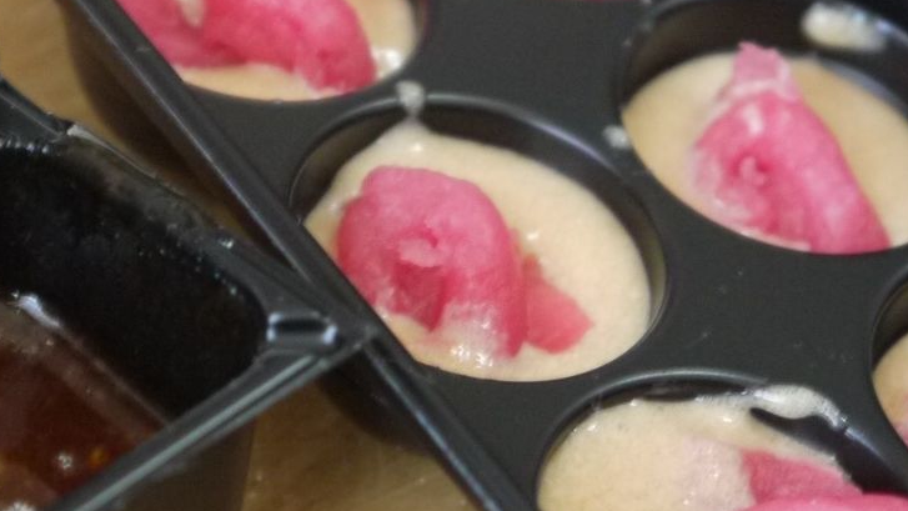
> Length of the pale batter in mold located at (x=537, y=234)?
2.2 cm
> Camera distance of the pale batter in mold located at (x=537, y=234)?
20.1 cm
